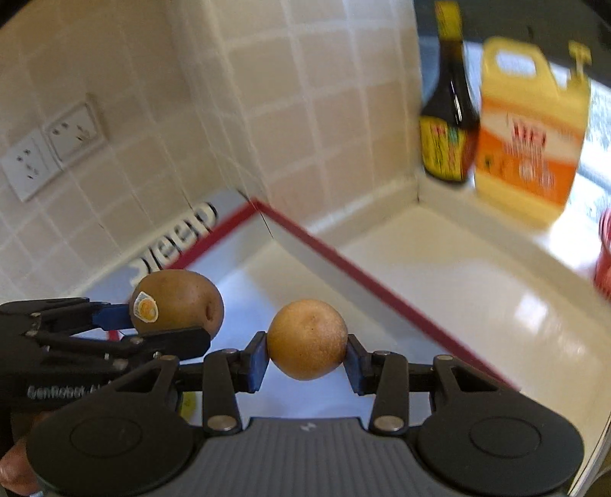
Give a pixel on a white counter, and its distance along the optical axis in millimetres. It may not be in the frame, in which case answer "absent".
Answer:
x=477, y=287, 304 millimetres
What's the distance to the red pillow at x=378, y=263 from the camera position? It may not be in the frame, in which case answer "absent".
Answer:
absent
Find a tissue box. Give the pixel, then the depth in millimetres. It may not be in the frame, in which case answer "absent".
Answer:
absent
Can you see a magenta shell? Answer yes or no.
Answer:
No
